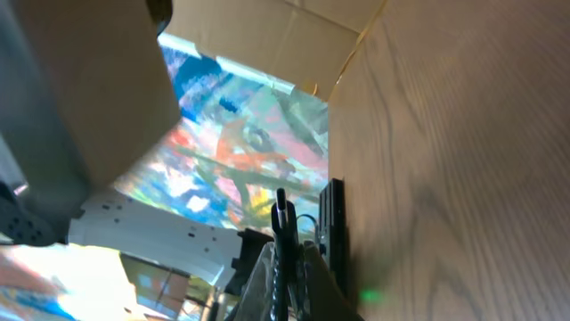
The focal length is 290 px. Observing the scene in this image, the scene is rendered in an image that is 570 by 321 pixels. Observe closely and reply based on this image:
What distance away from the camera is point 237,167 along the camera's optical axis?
1159mm

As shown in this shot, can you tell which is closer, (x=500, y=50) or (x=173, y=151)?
(x=500, y=50)

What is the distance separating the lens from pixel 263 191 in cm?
125.0

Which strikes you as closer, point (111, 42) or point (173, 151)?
point (111, 42)

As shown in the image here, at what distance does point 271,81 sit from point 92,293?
10.816 feet

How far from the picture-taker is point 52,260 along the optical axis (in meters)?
2.440

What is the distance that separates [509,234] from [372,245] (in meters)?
0.191

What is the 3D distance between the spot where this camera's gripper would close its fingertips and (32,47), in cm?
20.9

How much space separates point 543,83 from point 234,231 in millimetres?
361

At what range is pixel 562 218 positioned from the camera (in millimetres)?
189

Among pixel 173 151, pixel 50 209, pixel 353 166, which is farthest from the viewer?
pixel 173 151

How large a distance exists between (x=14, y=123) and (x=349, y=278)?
1.383 feet

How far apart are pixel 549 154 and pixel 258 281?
0.247 m

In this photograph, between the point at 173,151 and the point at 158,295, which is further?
the point at 158,295

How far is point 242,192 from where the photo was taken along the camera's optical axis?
50.21 inches

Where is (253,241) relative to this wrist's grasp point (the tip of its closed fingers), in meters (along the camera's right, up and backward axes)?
(-0.039, -0.078, -0.302)

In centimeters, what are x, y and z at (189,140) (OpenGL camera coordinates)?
(-34.7, 6.8, -108.0)

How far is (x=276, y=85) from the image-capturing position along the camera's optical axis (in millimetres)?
853

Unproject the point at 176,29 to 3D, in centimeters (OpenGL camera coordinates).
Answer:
(-28.3, 34.5, -77.0)

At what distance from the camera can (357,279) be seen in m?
0.400

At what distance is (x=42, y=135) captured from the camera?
24.8 cm

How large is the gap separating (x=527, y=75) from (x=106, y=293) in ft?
11.880

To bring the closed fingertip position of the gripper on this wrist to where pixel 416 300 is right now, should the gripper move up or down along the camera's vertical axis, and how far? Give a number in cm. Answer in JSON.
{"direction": "down", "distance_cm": 10.7}

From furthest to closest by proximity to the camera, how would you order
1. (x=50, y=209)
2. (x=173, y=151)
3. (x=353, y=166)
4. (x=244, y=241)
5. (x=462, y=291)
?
(x=173, y=151), (x=353, y=166), (x=244, y=241), (x=50, y=209), (x=462, y=291)

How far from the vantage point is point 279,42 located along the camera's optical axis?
752 millimetres

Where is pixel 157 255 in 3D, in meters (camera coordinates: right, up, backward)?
(-0.151, -0.116, -0.347)

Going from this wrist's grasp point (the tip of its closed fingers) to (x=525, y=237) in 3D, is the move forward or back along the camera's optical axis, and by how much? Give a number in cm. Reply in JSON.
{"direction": "forward", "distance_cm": 11.2}
